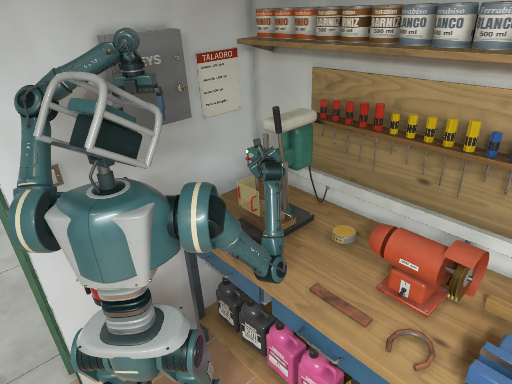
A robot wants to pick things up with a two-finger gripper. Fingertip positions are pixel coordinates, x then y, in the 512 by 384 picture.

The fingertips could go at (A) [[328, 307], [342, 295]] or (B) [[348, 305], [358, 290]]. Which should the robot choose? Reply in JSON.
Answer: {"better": "A", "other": "finger_hits_object"}

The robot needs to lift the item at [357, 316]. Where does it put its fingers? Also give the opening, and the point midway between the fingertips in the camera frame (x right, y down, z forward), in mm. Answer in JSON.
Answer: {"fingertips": [[335, 310], [348, 300]], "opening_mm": 63, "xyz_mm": [276, 365, 1178]}

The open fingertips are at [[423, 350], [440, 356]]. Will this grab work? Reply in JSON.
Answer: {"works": true}

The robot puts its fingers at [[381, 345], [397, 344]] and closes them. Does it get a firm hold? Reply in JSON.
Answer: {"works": true}

